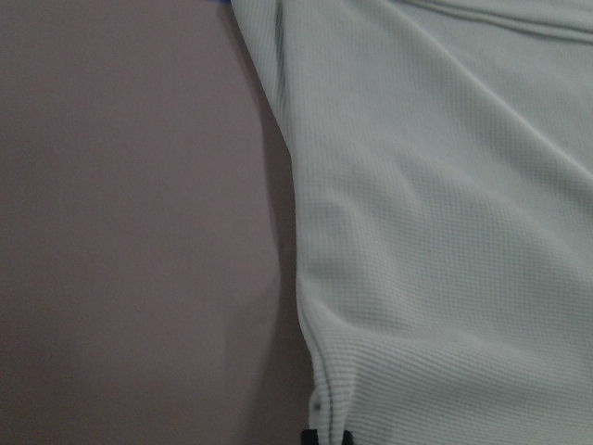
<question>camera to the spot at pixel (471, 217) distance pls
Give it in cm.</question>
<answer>Estimated at 22 cm.</answer>
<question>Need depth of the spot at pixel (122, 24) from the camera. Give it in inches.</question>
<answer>The depth is 8 in.</answer>
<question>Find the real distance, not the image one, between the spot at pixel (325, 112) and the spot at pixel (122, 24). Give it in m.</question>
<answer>I'd say 0.11 m.</answer>
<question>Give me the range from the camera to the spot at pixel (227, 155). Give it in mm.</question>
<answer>The depth is 201 mm.</answer>
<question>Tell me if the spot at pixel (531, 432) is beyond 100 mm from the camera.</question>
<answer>yes</answer>
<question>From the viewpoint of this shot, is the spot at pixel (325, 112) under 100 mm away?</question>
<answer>no</answer>
